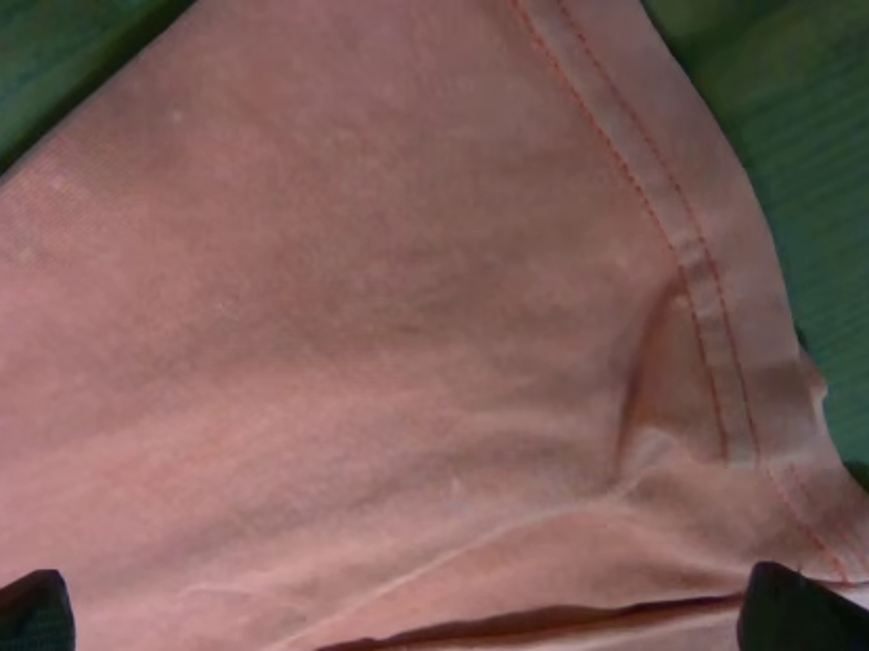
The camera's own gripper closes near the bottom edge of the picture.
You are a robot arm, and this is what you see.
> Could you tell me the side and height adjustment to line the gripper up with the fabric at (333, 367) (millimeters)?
16 left, 5 up
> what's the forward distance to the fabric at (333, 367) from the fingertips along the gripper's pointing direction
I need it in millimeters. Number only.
77
